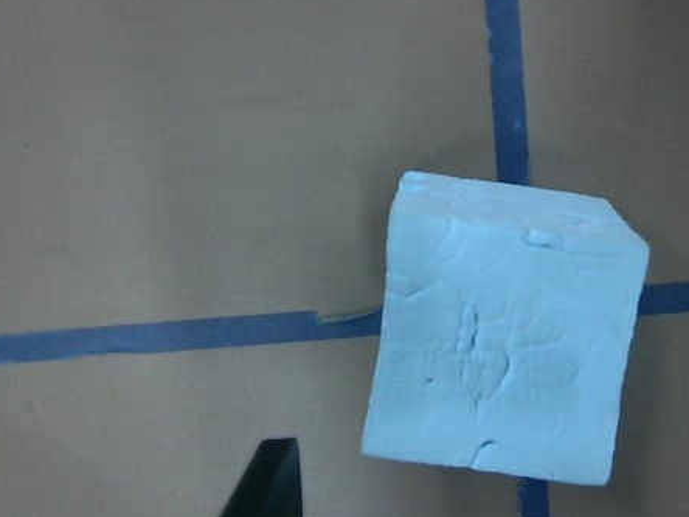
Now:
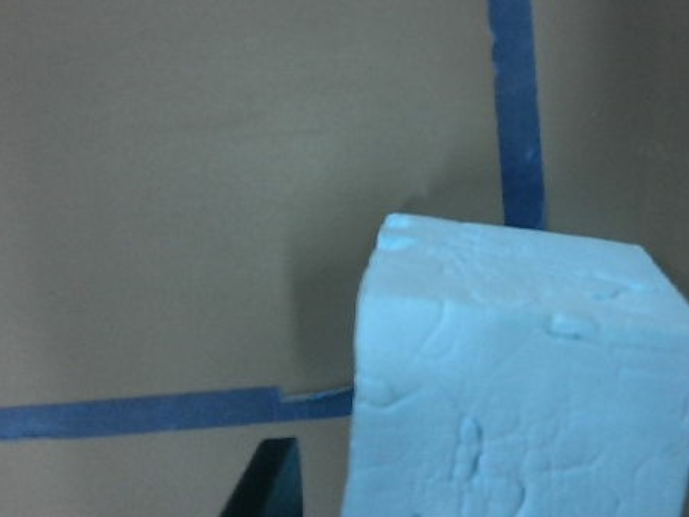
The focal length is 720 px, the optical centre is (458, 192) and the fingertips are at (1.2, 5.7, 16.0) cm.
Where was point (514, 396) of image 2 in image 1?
[501, 289]
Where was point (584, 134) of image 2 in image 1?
[560, 110]
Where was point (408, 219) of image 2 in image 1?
[422, 175]
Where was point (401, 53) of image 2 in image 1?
[416, 45]
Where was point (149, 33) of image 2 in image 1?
[219, 26]
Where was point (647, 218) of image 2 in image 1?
[611, 180]
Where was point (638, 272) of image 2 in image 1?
[599, 212]
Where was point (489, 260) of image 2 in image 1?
[484, 201]
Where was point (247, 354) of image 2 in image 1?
[290, 285]
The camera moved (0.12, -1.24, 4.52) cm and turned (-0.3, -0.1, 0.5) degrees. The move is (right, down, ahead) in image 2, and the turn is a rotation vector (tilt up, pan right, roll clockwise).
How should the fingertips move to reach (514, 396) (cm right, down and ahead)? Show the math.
In image 1: (501, 289)
Lens distortion: small
Without the rotation = (501, 289) rotated by (0.3, 0.1, -0.5) degrees = (503, 285)
Parallax in y = 285 - 396 = -111 px
Pixels from centre = 285 - 192 = 93 px
Depth = (focal length * move down - pixels from centre * move ahead) / parallax = (720 * (-1.24) - 93 * 4.52) / (-111) = (-892.8 - 420.36) / (-111) = -1313.16 / (-111) = 11.8 cm
Right of the camera = (x - centre x) * depth / focal length = (514 - 458) * 11.8 / 720 = 0.9 cm
Down from the camera = (y - centre y) * depth / focal length = (396 - 192) * 11.8 / 720 = 3.3 cm
Offset = (right, down, depth) - fingertips = (0.9, 3.3, 11.8) - (1.2, 5.7, 16.0) = (-0.3, -2.4, -4.2) cm
Between the fingers? no
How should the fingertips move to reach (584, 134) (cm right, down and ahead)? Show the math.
In image 1: (560, 110)
Lens distortion: small
Without the rotation = (560, 110) rotated by (0.3, 0.1, -0.5) degrees = (561, 105)
Parallax in y = 105 - 134 = -29 px
Pixels from centre = 105 - 192 = -87 px
Depth = (focal length * move down - pixels from centre * move ahead) / parallax = (720 * (-1.24) - (-87) * 4.52) / (-29) = (-892.8 - (-393.24)) / (-29) = -499.56 / (-29) = 17.2 cm
Right of the camera = (x - centre x) * depth / focal length = (584 - 458) * 17.2 / 720 = 3.0 cm
Down from the camera = (y - centre y) * depth / focal length = (134 - 192) * 17.2 / 720 = -1.4 cm
Offset = (right, down, depth) - fingertips = (3.0, -1.4, 17.2) - (1.2, 5.7, 16.0) = (1.8, -7.1, 1.2) cm
Between the fingers? no
